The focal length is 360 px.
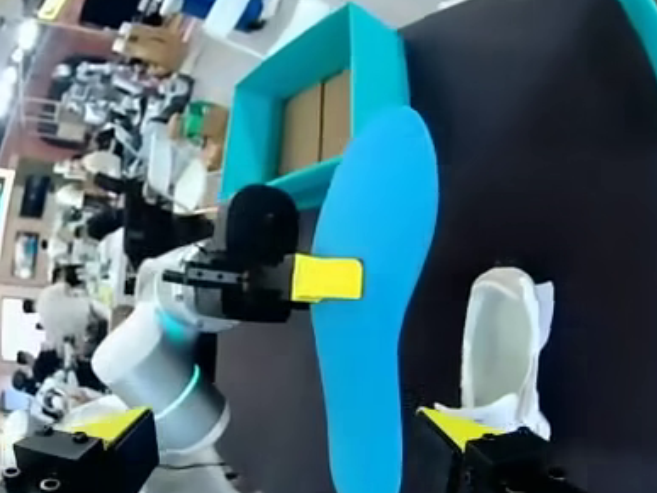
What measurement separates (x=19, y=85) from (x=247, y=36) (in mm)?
4338

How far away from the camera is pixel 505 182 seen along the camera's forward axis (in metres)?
0.431

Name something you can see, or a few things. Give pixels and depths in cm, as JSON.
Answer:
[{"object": "shoe", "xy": [503, 342], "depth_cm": 33.8}, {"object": "insole", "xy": [372, 308], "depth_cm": 18.8}]

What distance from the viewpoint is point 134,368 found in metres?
0.315

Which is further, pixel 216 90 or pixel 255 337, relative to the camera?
pixel 216 90

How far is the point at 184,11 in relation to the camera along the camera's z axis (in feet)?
7.923

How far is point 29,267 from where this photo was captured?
4.640 meters

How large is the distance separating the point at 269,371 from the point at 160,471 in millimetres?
472

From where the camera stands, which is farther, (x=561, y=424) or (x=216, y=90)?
(x=216, y=90)

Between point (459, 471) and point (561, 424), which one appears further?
point (561, 424)

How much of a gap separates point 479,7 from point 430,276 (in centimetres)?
46.1

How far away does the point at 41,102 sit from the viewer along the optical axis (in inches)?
164.12

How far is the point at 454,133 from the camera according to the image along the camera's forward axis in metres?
0.495

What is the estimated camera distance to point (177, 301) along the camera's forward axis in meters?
0.323

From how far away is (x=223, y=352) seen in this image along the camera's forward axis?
2.919 feet

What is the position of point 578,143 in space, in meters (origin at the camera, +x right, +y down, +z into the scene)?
(0.316, -0.136, 0.357)

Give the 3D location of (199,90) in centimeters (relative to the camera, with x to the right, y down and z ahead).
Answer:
(-139.7, -180.0, 359.9)

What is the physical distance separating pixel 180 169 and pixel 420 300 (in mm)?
2044
